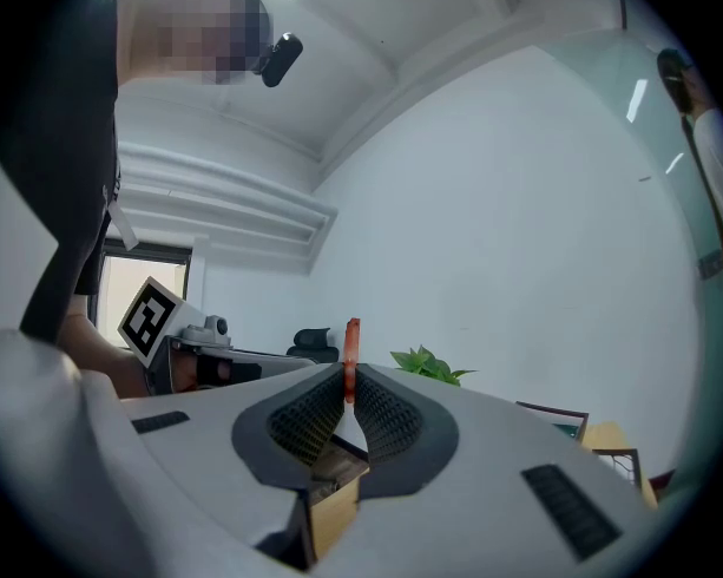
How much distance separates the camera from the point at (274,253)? Estimated at 151 cm.
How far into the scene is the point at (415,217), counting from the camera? I'd estimate 95 cm.
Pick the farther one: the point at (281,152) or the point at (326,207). Probably the point at (281,152).
